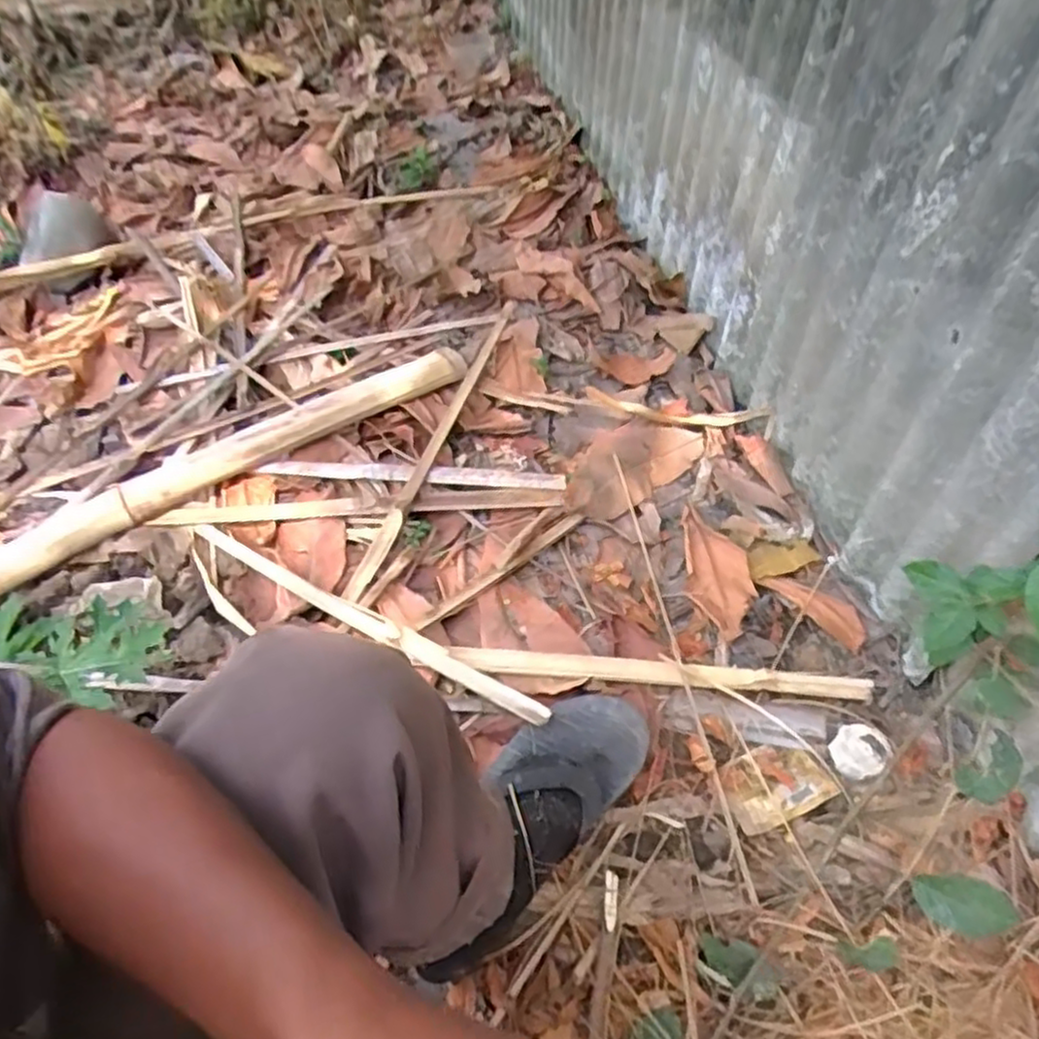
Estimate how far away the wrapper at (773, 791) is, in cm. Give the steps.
Edges: (735, 821), (828, 771)
Real span: about 10.8 cm
Span in the image = sqrt((828 - 735)^2 + (821 - 771)^2) = 106 px
Focal length: about 740 px
Distance = focal length * real span / span in the image = 740 * 10.8 / 106 = 75.4 cm
